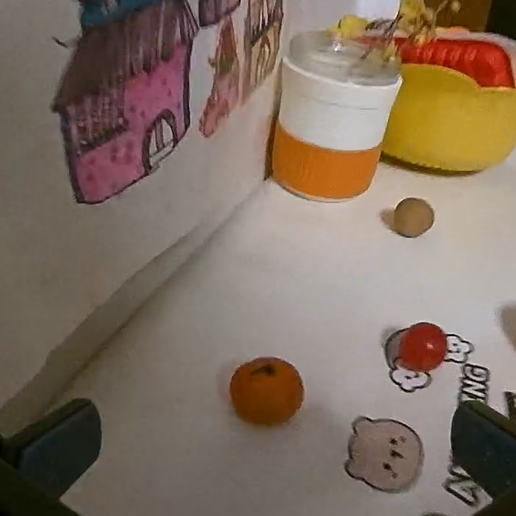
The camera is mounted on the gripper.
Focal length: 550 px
* **the tangerine near <264, 387> width (cm):** 3.0
* **object width the white-and-orange cup near <338, 90> (cm):** 7.4
* **which farther the tangerine near <264, 387> vs the white-and-orange cup near <338, 90>:** white-and-orange cup
